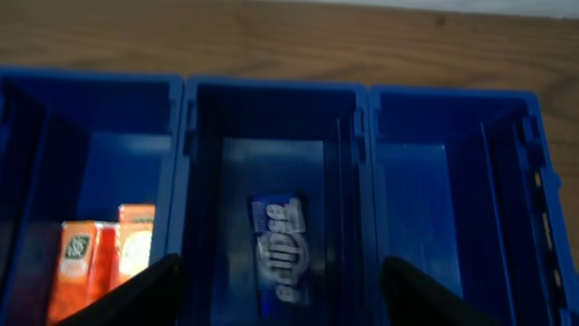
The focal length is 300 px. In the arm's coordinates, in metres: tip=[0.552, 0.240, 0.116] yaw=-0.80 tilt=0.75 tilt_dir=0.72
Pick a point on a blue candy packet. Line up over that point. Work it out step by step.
Blue candy packet: at (281, 249)
Where the gripper would land: (280, 250)
Gap right in the image: about 0.001 m
Gap up in the image: about 0.001 m
Image right, in the arm's axes = (cos(yaw), sin(yaw)) = (cos(-0.80), sin(-0.80)) = (0.697, -0.717)
Image up, in the arm's axes = (-sin(yaw), cos(yaw)) = (0.717, 0.697)
Move = gap right * image right + gap up * image up = 0.001 * (0.697, -0.717) + 0.001 * (0.717, 0.697) = (0.001, 0.000) m
Goal = tip + move = (0.552, 0.240) + (0.001, 0.000) = (0.553, 0.240) m
Length of the move = sqrt(0.001^2 + 0.000^2) = 0.001 m
Lined up to begin with (within 0.02 m)? 0.001 < 0.02, so yes
